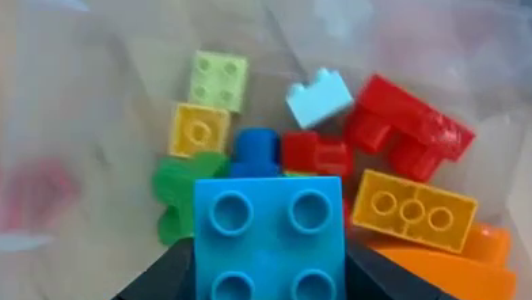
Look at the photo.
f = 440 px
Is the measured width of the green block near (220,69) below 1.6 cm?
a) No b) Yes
a) No
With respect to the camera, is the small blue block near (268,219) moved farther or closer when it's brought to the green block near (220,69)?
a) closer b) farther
b) farther
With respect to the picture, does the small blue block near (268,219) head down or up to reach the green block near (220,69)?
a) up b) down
a) up
